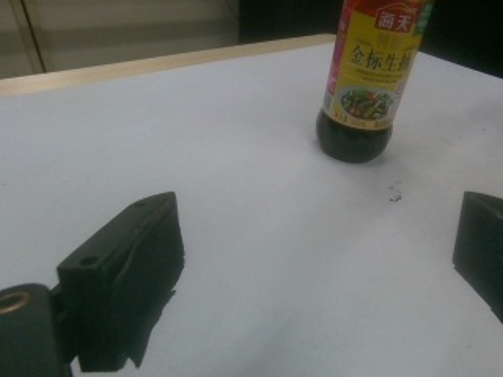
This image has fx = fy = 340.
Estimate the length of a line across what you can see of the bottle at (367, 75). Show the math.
Physical size ≈ 5.6 cm
Edges: (330, 67), (404, 84)
Size in pixels = √((404 − 330)² + (84 − 67)²) = 76 px
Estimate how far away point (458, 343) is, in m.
0.173
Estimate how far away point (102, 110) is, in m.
0.316
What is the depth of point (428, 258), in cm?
21.7
